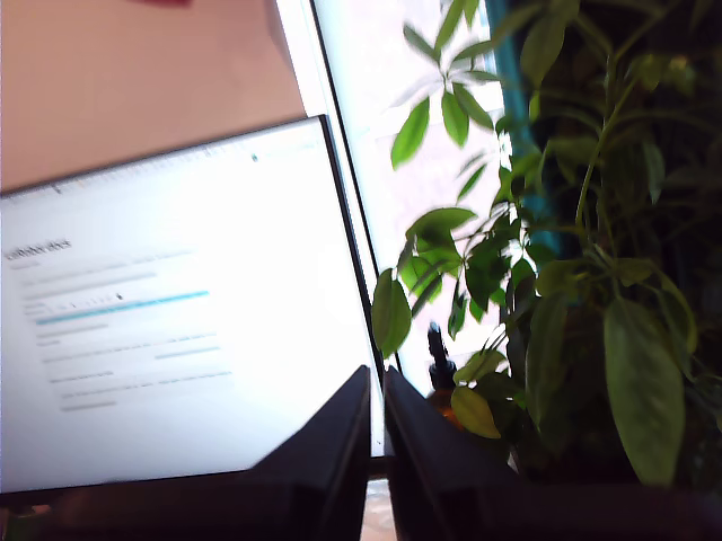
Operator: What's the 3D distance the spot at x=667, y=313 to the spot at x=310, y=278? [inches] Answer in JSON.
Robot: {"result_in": 11.1}
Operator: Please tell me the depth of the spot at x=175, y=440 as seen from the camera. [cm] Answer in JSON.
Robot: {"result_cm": 51.1}
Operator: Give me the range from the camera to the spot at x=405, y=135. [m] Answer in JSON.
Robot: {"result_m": 0.515}
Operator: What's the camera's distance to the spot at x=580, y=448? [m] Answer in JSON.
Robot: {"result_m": 0.436}
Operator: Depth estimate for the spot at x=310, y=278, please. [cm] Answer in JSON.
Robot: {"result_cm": 44.8}
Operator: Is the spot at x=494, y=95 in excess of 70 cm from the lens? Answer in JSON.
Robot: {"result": false}
